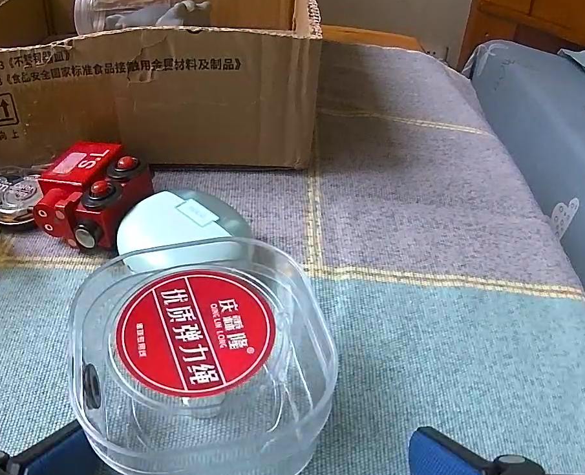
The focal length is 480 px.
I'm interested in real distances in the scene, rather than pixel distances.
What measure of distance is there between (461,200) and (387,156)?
2.05 inches

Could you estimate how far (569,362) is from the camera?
17.7cm

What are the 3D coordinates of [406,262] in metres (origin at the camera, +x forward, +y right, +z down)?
(0.213, 0.051, 0.010)

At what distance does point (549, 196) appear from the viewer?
66.4cm

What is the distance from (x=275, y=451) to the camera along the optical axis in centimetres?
11.8

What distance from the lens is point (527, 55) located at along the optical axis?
89.5 cm

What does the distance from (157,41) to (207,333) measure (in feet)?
0.469

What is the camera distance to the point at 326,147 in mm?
280

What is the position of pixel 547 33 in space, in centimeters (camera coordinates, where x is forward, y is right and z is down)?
(94.0, 59.1, -49.6)

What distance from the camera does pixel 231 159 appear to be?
245mm

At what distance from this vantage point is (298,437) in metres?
0.120

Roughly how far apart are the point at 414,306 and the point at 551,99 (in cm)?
71.5

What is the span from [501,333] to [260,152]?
0.471 feet

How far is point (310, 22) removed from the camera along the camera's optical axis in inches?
9.07

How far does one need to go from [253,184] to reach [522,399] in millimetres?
163

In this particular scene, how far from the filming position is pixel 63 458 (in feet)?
0.314

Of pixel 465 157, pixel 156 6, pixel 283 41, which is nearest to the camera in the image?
pixel 283 41

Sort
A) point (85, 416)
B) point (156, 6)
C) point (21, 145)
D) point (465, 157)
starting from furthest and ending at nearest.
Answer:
point (156, 6) → point (465, 157) → point (21, 145) → point (85, 416)

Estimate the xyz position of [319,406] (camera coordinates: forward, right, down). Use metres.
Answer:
(0.122, 0.007, 0.045)

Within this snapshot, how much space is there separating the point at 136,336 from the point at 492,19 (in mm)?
1102

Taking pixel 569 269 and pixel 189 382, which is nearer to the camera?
pixel 189 382

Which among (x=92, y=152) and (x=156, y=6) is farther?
(x=156, y=6)
